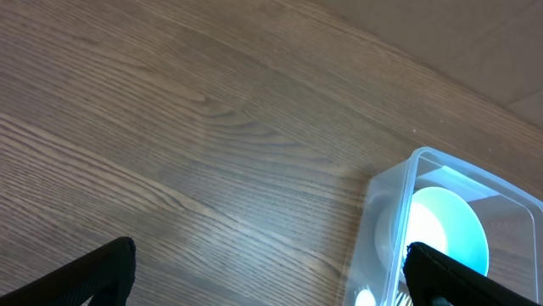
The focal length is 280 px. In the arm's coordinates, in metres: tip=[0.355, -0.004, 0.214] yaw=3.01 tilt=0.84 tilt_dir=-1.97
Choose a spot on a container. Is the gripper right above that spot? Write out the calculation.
Container: pixel (506, 208)
Going straight down, the gripper lands at: (213, 251)
Gap right in the image ~ 0.338 m
Gap up in the image ~ 0.050 m
Image right, in the arm's axes = (cos(yaw), sin(yaw)) = (cos(3.01), sin(3.01)) = (-0.991, 0.131)
Image up, in the arm's axes = (-sin(yaw), cos(yaw)) = (-0.131, -0.991)
Move = gap right * image right + gap up * image up = 0.338 * (-0.991, 0.131) + 0.050 * (-0.131, -0.991) = (-0.342, -0.005) m
New position = tip + move = (0.355, -0.004) + (-0.342, -0.005) = (0.013, -0.009) m
Length of the move = sqrt((-0.342)**2 + (-0.005)**2) = 0.342 m
Lined up (within 0.02 m)? 0.342 >= 0.02, so no
